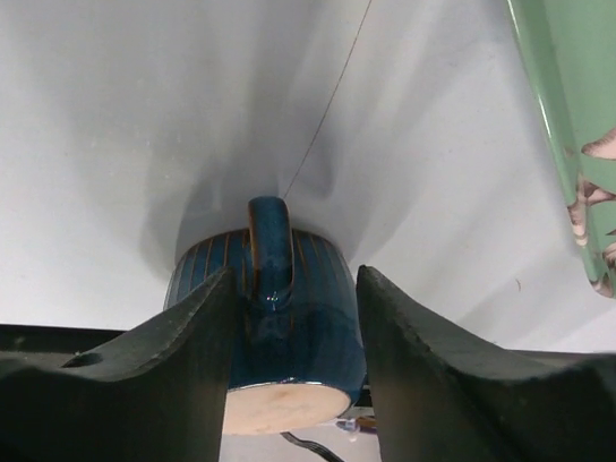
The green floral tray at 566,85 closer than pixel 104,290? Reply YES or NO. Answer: YES
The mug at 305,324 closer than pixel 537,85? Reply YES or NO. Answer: NO
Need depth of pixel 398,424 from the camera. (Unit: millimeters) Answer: 88 mm
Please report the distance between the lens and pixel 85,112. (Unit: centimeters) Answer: 13.0 cm
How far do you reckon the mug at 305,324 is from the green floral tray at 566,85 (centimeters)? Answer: 11.6 cm
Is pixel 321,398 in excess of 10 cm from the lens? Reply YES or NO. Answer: YES
